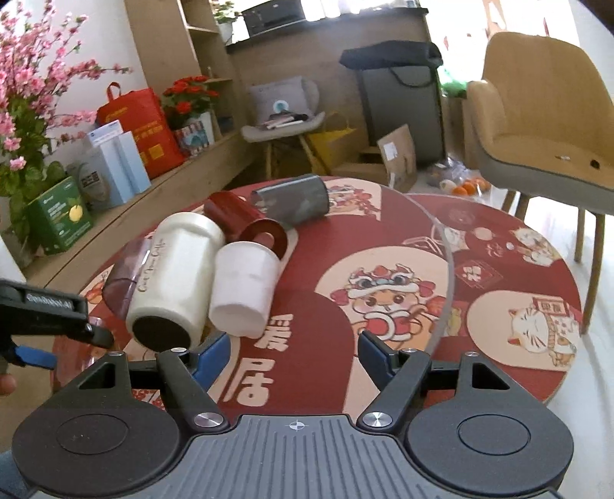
Should a centred tool travel towards or away from the right side of the frame to grab the cream coffee tumbler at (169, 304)?
Answer:
Away from
Does dragging the cream coffee tumbler leftward take it away from the middle of the image?
Answer:
Yes
